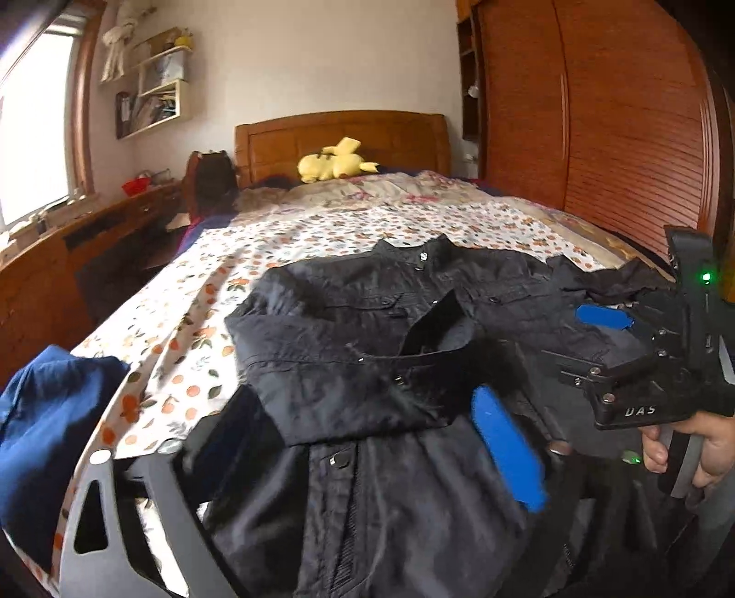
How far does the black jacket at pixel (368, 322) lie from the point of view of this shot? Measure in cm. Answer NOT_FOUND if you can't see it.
About 39.8 centimeters.
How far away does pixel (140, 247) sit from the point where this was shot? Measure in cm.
About 111.3 centimeters.
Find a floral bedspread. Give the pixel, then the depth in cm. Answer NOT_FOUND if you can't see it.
(322, 230), 84.4 centimeters
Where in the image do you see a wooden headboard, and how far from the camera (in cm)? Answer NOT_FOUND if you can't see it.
(340, 133), 163.0 centimeters
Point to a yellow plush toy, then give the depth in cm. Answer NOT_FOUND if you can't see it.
(336, 161), 155.3 centimeters
